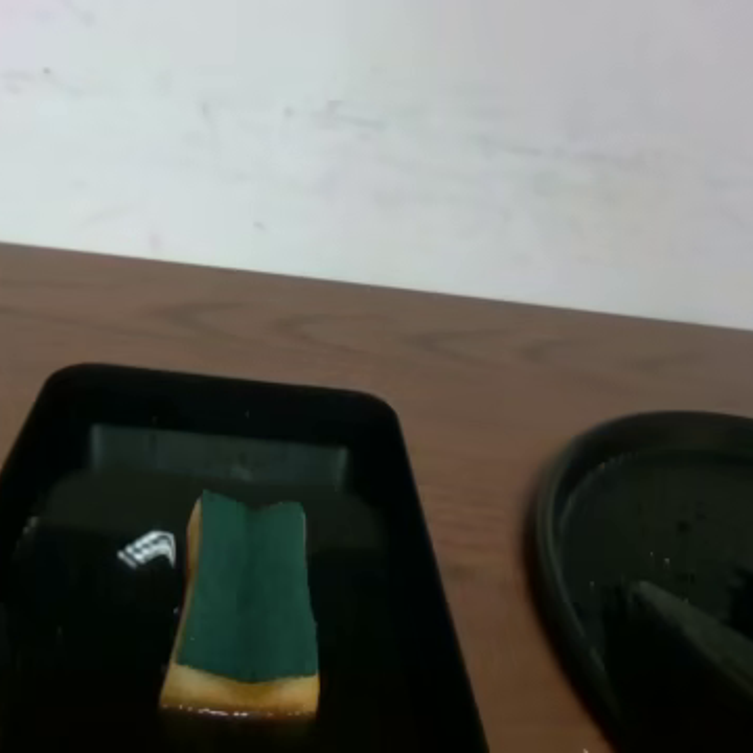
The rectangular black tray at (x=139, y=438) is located 29.6 cm from the end effector's fingertips.
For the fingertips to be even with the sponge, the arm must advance 11.2 cm.
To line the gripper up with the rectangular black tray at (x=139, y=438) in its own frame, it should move 9.4 cm left and 12.3 cm down.
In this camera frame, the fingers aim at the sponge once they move down.
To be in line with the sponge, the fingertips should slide 2.3 cm left.
